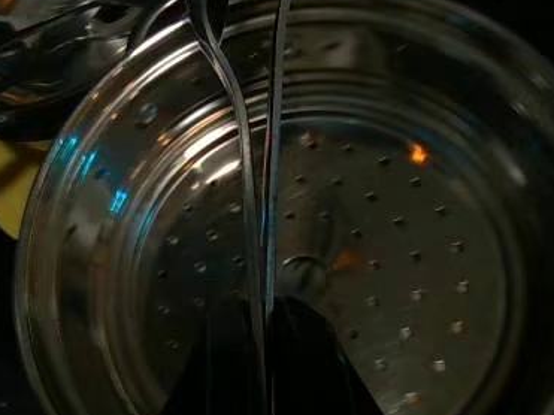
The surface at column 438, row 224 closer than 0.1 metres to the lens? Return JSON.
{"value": false}
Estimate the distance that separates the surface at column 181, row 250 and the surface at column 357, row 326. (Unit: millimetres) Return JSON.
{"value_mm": 83}
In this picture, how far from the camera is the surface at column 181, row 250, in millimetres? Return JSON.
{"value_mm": 269}
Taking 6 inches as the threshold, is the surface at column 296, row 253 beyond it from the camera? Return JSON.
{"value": true}
